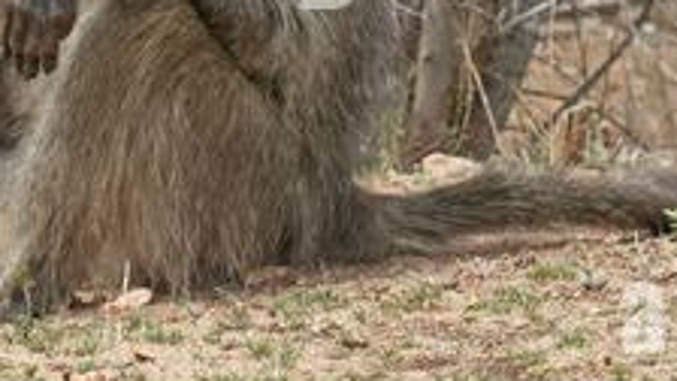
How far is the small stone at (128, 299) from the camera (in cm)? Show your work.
Edges: (103, 306), (153, 294)
Real size: about 8.8 cm
Size in the image = sqrt((153 - 103)^2 + (306 - 294)^2) = 51 px
Focal length: about 2570 px
Depth = focal length * real size / size in the image = 2570 * 8.8 / 51 = 443.5 cm
